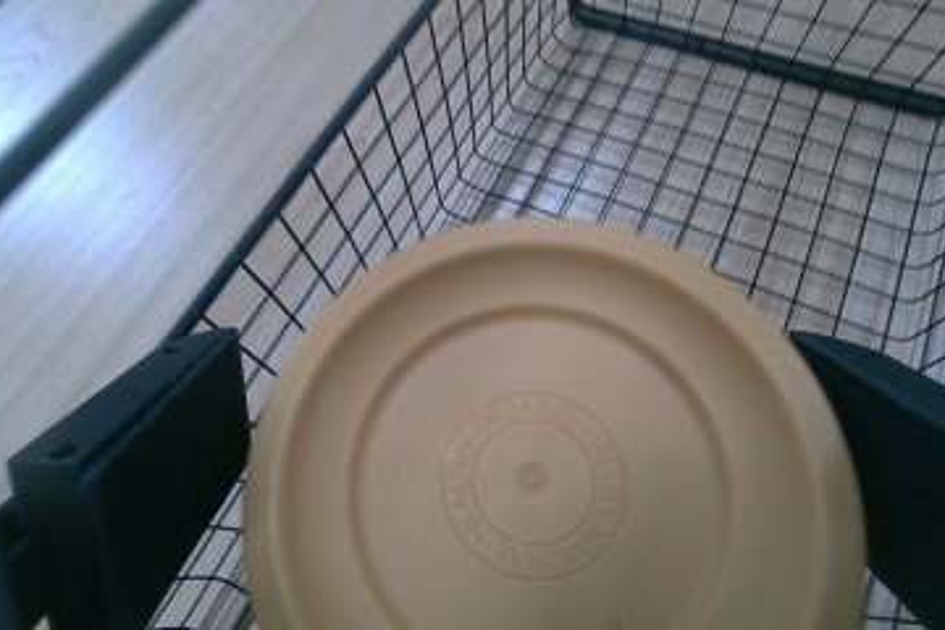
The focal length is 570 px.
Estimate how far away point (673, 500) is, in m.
0.08
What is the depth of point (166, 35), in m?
0.26
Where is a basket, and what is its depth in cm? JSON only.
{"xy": [780, 135], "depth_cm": 20.1}
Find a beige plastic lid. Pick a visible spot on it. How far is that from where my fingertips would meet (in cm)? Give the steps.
Where the fingertips would meet: at (508, 353), depth ≈ 11.4 cm
Beige plastic lid: at (549, 458), depth ≈ 8.1 cm
Ahead = object depth − fingertip depth = 8.1 − 11.4 = -3.3 cm
Right of the fingertips ≈ 0.3 cm
Down from the fingertips ≈ 1.3 cm
Distance = √(ahead² + right² + down²) = √((-3.3)² + 0.3² + 1.3²) = 3.6 cm
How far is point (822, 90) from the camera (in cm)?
20.7
